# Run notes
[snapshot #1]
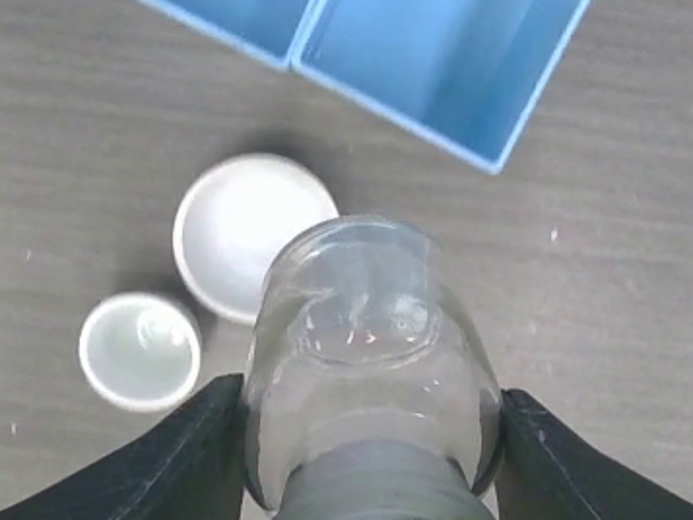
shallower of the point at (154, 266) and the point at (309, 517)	point at (309, 517)
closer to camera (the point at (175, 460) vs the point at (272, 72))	point at (175, 460)
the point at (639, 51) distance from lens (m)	0.305
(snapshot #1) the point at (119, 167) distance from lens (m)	0.315
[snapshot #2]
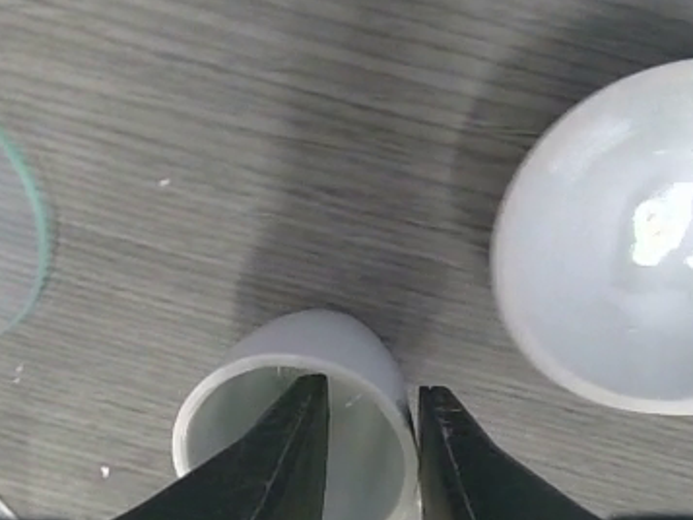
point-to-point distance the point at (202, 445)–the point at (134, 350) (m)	0.041
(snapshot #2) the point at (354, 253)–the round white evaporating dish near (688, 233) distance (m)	0.065
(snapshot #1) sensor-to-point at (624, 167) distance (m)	0.313
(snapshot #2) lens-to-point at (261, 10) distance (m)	0.145
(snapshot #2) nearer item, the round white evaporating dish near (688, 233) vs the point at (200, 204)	round white evaporating dish near (688, 233)
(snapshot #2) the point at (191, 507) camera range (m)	0.084
